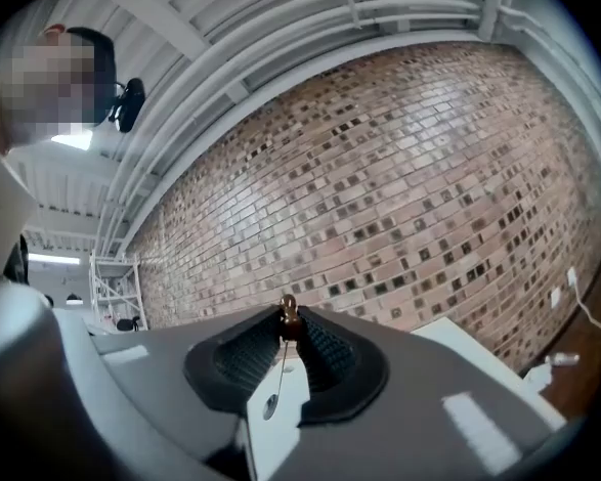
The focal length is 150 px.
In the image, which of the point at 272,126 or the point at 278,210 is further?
the point at 272,126

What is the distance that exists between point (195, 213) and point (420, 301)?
57.82 inches

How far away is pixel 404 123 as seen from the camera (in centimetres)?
58.2

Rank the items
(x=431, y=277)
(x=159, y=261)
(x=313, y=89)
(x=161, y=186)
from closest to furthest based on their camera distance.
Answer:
(x=431, y=277) < (x=313, y=89) < (x=159, y=261) < (x=161, y=186)

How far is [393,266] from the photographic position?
1.918 feet

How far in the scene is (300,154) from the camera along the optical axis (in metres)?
0.77

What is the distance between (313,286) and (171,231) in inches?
52.98

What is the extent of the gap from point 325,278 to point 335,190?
0.40 m

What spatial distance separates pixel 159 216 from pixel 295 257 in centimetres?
163.1

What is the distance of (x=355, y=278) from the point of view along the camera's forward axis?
2.075 feet

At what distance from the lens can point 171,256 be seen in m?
1.12

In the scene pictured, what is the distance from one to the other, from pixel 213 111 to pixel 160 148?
24.21 inches

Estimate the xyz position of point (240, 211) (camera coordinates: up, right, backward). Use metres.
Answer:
(0.173, -0.359, -0.870)

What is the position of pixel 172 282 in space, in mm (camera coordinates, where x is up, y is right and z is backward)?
(-387, -1113, -1090)

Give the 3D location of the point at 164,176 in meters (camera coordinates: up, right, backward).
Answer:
(0.734, -1.574, -1.335)

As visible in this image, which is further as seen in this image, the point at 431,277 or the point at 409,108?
the point at 409,108

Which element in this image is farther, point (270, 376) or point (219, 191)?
point (219, 191)

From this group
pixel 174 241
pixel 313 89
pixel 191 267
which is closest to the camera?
pixel 313 89

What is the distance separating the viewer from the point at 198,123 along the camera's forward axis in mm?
1065

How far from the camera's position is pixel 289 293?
0.73 meters

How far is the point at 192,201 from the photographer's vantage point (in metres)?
1.06

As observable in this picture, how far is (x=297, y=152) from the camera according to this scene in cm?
77.2

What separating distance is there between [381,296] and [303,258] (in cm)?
37.6
